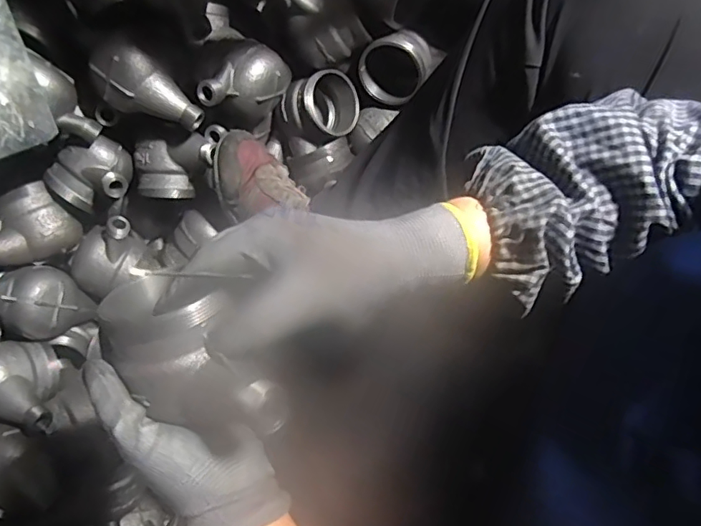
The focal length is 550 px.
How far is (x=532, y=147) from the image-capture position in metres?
0.33

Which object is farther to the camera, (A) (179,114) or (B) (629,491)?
(A) (179,114)

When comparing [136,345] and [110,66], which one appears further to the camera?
[110,66]

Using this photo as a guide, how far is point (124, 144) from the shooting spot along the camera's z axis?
0.60m

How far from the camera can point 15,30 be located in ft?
1.61

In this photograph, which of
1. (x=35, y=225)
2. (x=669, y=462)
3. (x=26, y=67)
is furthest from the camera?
(x=35, y=225)

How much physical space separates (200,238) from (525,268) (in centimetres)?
39.9

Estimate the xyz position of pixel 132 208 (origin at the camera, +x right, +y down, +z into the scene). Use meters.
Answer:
(-0.270, -0.068, 0.658)

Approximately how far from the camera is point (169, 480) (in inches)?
11.27

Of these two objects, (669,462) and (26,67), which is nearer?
(669,462)

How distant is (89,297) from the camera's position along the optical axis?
630 millimetres

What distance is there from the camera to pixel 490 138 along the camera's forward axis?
437mm

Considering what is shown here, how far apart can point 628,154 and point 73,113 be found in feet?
1.67

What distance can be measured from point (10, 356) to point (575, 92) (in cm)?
58.2

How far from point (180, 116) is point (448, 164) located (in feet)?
0.91

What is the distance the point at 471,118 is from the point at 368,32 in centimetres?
23.2

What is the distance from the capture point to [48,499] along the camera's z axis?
0.53m

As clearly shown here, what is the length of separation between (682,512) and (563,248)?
0.462ft

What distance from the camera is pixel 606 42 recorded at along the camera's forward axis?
0.36m

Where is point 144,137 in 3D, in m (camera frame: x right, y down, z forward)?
(-0.229, -0.140, 0.590)

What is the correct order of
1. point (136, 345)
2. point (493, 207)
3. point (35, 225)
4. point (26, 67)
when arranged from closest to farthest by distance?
1. point (136, 345)
2. point (493, 207)
3. point (26, 67)
4. point (35, 225)

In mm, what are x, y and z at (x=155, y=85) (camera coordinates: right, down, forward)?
(-196, -178, 533)

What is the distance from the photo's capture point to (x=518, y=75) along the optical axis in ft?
1.30
